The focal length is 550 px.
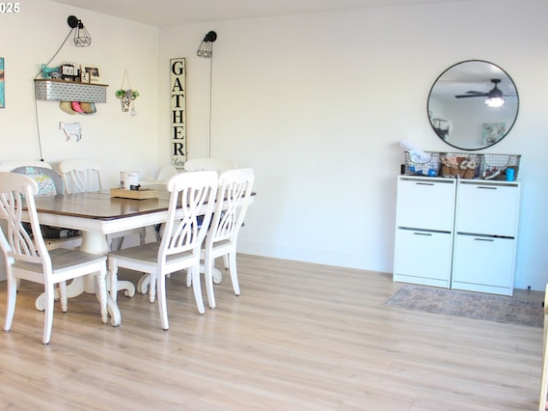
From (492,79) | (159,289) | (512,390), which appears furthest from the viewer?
(492,79)

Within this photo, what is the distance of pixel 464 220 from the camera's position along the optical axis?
4265mm

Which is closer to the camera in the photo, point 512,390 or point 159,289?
point 512,390

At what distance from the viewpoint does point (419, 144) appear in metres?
4.68

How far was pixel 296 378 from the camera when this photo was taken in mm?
2756

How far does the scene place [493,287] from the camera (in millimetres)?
4226

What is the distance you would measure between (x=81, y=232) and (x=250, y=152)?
1.90 metres

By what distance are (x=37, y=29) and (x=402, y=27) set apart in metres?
3.06

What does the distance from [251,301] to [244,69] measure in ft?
8.10

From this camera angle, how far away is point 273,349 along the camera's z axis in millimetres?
3114

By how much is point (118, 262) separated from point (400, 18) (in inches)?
120

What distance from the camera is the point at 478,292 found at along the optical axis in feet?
14.0

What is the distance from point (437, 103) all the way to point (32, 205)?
321 cm

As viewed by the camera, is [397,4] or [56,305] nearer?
[56,305]

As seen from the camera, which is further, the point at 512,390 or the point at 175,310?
the point at 175,310

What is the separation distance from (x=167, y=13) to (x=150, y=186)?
174 cm

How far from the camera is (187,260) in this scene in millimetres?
3556

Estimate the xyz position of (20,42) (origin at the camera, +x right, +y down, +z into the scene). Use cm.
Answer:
(-205, -132, 449)

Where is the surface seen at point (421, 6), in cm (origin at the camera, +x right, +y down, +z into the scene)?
(122, -165, 453)

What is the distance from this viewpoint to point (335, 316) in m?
3.69

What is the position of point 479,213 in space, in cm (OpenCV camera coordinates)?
(158, 6, 421)

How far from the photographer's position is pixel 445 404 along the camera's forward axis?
8.22 ft

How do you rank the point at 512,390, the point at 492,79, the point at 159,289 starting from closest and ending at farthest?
the point at 512,390 < the point at 159,289 < the point at 492,79
